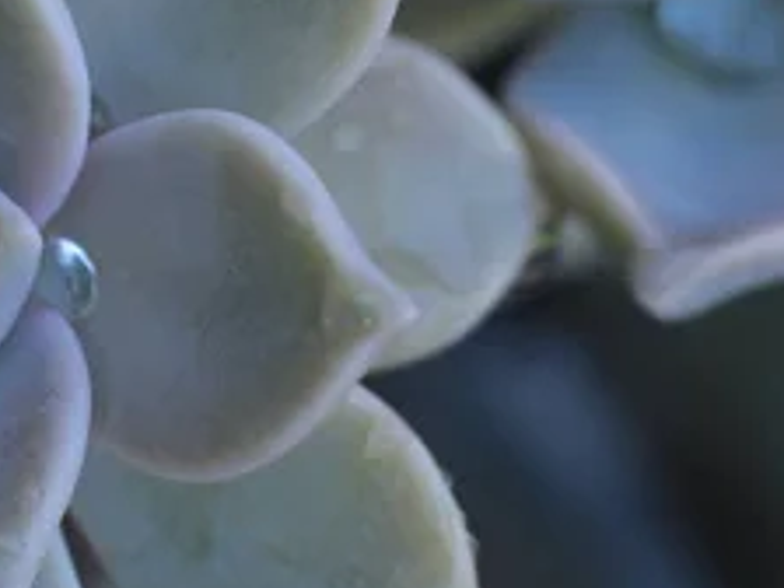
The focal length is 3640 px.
the fleshy leaf located at [299, 561] camera range = 222mm.
